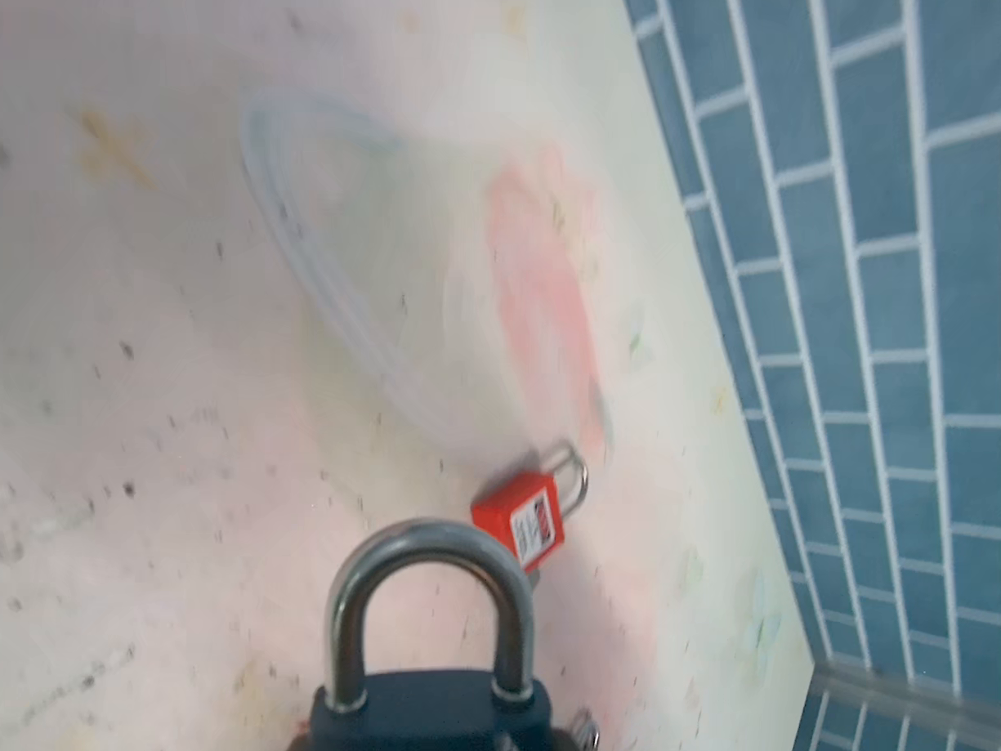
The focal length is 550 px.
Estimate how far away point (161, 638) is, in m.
0.184
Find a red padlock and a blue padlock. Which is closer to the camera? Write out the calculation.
Red padlock: at (521, 513), depth ≈ 27.4 cm
Blue padlock: at (428, 745), depth ≈ 8.1 cm
Comparison: 8.1 < 27.4
Closer to the camera: blue padlock
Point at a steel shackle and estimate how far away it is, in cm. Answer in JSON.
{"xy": [417, 541], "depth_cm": 8.7}
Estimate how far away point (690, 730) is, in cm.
46.7
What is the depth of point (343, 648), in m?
0.089
